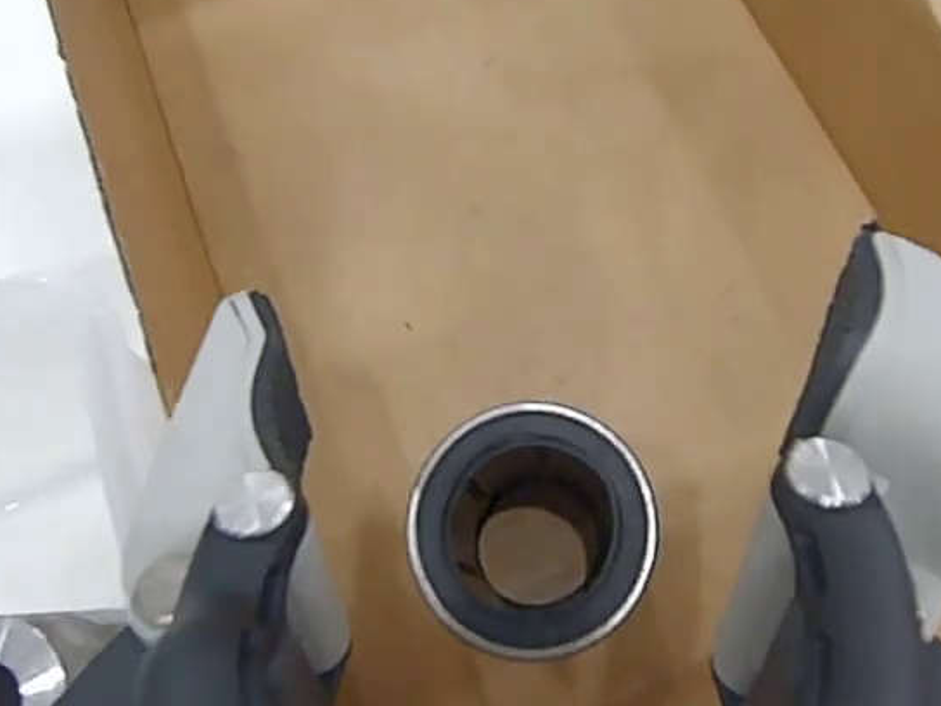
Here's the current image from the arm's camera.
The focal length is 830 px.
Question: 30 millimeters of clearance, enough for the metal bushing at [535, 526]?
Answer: No.

